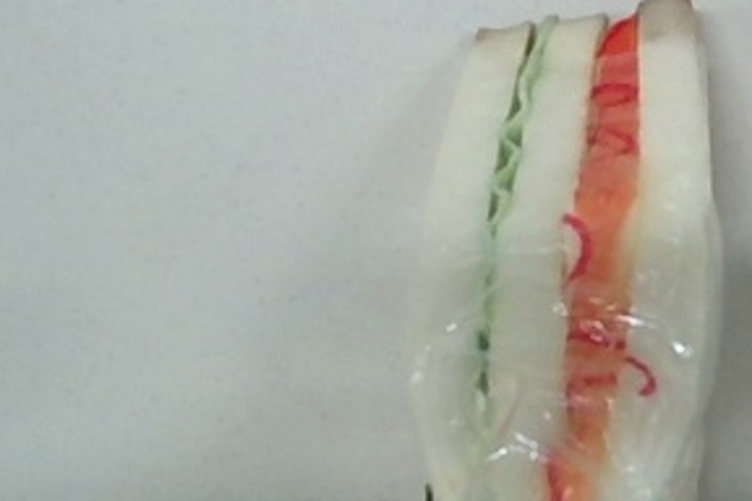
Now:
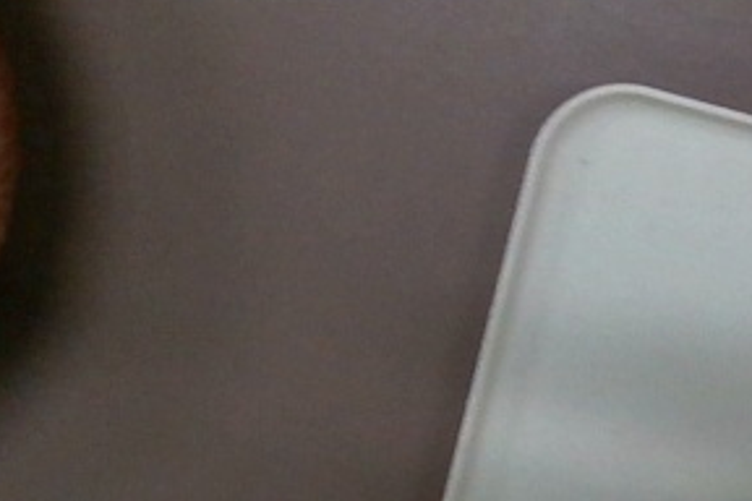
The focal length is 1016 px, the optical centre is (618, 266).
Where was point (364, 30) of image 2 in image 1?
out of view
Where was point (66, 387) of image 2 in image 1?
out of view
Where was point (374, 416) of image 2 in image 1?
out of view
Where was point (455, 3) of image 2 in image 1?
out of view
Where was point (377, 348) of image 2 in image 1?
out of view
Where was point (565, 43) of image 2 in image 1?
out of view
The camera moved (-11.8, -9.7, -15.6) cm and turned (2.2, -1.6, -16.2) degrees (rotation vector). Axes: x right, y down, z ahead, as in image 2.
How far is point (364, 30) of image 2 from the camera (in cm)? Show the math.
Match in image 1: out of view, so can't triangulate
Estimated depth ≈ 37.5 cm
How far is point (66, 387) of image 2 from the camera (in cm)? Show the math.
Match in image 1: out of view, so can't triangulate
Estimated depth ≈ 40.1 cm
